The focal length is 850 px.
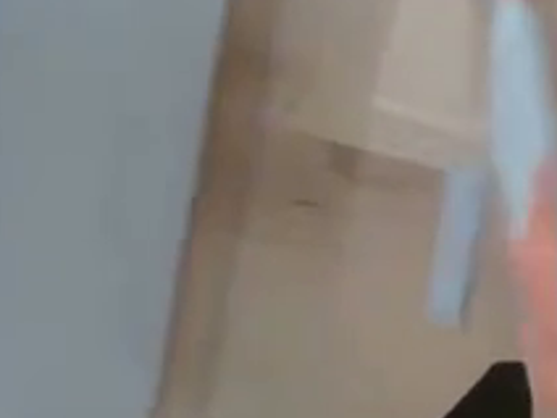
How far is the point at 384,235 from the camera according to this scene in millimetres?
210

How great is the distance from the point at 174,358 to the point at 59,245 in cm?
5.6

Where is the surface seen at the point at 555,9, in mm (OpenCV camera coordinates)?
(61, -45, 184)

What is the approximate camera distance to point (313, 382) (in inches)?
8.76

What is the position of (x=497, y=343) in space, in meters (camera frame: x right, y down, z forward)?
(0.051, 0.032, 0.196)

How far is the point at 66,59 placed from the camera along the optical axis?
192 millimetres

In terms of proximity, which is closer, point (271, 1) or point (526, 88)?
point (526, 88)

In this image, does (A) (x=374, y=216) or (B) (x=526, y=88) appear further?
(A) (x=374, y=216)

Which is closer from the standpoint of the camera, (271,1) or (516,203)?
(516,203)

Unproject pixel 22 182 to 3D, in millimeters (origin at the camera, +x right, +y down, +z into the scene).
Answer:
(-50, -5, 190)

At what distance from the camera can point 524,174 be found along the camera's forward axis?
0.624 ft

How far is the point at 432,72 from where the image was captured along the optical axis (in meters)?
0.201

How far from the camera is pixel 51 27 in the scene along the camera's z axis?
0.187 m

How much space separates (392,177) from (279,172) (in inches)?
1.23

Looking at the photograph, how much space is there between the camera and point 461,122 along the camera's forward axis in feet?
0.649

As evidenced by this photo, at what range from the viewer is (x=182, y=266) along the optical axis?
0.242m

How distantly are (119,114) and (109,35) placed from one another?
18 mm

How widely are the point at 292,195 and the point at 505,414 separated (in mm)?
141

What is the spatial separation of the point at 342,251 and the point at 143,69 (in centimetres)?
6.3

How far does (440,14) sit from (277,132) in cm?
5.2

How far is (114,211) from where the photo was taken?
0.216 meters
